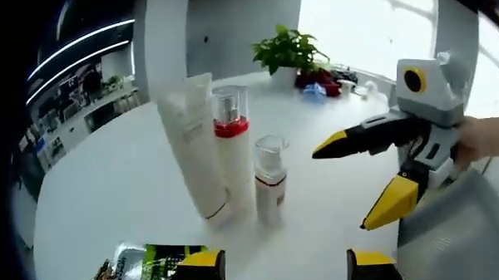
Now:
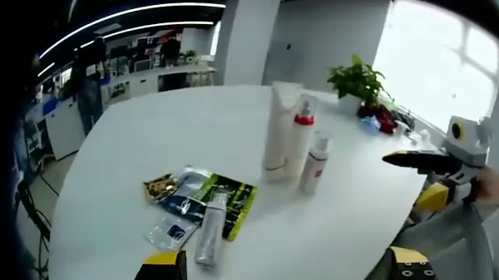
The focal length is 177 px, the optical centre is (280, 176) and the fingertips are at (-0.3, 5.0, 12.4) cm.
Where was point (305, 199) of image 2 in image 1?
[274, 235]
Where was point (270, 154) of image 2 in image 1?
[201, 199]
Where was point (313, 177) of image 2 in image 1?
[274, 205]
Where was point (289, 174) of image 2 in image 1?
[238, 206]
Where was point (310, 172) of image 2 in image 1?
[269, 199]
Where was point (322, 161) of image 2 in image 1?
[279, 184]
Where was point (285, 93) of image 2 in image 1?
[184, 101]
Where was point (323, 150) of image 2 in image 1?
[277, 169]
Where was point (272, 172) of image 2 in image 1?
[216, 216]
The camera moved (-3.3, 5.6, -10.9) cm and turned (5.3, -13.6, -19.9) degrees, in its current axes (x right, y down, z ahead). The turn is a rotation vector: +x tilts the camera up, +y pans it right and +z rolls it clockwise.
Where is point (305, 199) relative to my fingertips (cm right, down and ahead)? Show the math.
In image 1: (274, 235)
Lens distortion: small
Without the rotation = (274, 235) rotated by (-5.3, 13.6, 19.9) degrees = (292, 256)
Parallax in y = 256 - 199 = 57 px
Pixels from centre = 256 - 176 = 80 px
Depth = (focal length * move down - pixels from centre * move ahead) / parallax = (177 * 5.6 - 80 * (-10.9)) / 57 = (991.2 - (-872)) / 57 = 1863.2 / 57 = 32.7 cm
Right of the camera ~ 4.7 cm
Down from the camera ~ 4.4 cm
Offset = (right, down, depth) - fingertips = (4.7, 4.4, 32.7) - (-0.3, 5.0, 12.4) = (5.0, -0.6, 20.3) cm
Between the fingers? no
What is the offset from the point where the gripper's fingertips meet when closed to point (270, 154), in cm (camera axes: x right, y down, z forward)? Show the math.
In image 1: (201, 199)
Lens distortion: small
Without the rotation = (201, 199) rotated by (-5.3, 13.6, 19.9) degrees = (241, 194)
Parallax in y = 194 - 154 = 40 px
Pixels from centre = 194 - 176 = 18 px
Depth = (focal length * move down - pixels from centre * move ahead) / parallax = (177 * 5.6 - 18 * (-10.9)) / 40 = (991.2 - (-196.2)) / 40 = 1187.4 / 40 = 29.7 cm
Right of the camera = (x - centre x) * depth / focal length = (270 - 280) * 29.7 / 177 = -1.7 cm
Down from the camera = (y - centre y) * depth / focal length = (154 - 176) * 29.7 / 177 = -3.7 cm
Offset = (right, down, depth) - fingertips = (-1.7, -3.7, 29.7) - (-0.3, 5.0, 12.4) = (-1.4, -8.7, 17.3) cm
Between the fingers? no
